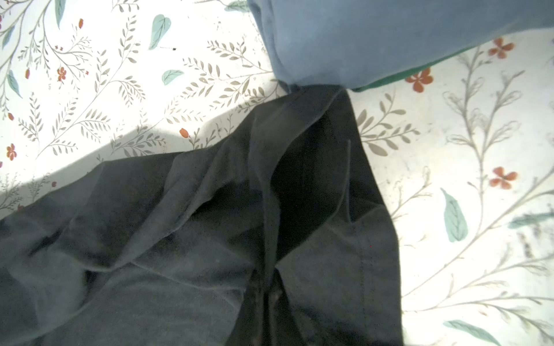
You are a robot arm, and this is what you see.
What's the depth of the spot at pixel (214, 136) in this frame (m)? 0.164 meters
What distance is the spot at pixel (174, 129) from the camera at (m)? 0.172 meters
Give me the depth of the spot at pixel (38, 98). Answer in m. 0.204 meters
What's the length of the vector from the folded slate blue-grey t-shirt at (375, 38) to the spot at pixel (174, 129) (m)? 0.157 meters
